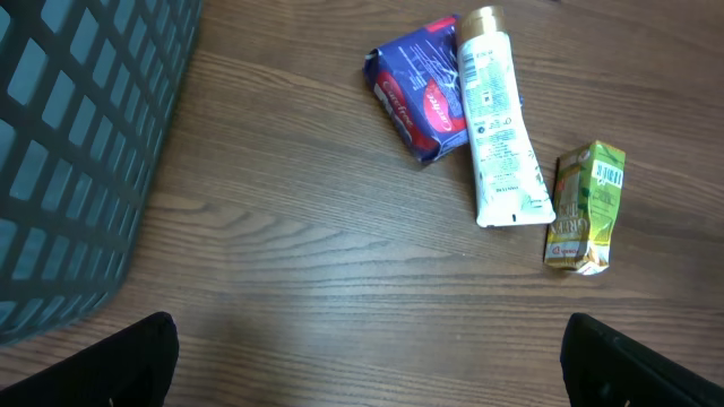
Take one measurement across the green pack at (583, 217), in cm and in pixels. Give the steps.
Physical size ≈ 13.8 cm
Edges: (575, 271), (595, 142)
Size in the image = √((595 - 575)² + (271 - 142)²) = 131 px
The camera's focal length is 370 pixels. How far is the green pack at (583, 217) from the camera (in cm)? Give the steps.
Depth = focal length · physical size / size in the image = 370 · 13.8 / 131 = 39.0 cm
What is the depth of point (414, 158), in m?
0.406
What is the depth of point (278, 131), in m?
0.386
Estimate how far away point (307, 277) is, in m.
0.357
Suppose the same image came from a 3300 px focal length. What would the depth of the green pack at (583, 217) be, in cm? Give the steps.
Depth = focal length · physical size / size in the image = 3300 · 13.8 / 131 = 347.6 cm
